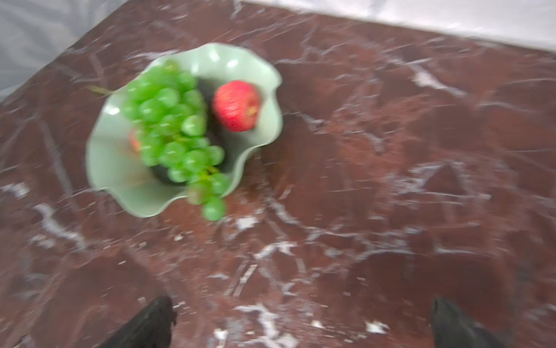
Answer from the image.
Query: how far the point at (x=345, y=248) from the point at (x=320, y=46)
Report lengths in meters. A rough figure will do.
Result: 0.30
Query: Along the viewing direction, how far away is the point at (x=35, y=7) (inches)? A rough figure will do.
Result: 22
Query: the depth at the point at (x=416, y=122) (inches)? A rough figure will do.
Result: 12
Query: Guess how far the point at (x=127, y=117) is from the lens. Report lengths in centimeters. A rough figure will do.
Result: 27
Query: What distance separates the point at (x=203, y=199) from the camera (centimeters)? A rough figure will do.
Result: 24
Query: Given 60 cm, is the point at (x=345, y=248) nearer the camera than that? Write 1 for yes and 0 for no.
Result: 1
